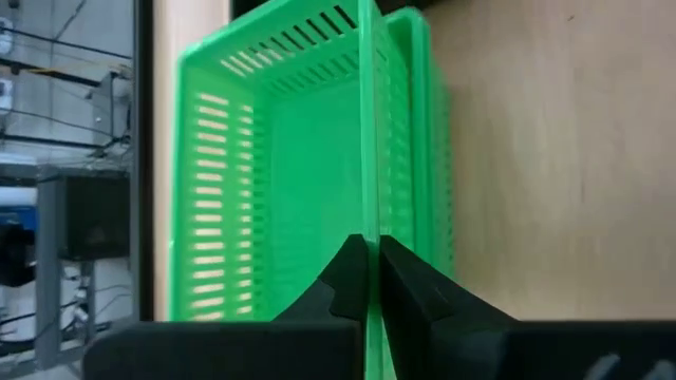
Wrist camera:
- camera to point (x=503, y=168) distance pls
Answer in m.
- around 0.178 m
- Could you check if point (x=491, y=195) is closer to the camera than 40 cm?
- yep
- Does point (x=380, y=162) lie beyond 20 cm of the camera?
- nope
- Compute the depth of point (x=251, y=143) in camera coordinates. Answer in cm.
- around 19.3 cm
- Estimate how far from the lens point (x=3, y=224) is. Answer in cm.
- around 270.5 cm
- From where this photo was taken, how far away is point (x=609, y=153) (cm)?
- around 15.1 cm
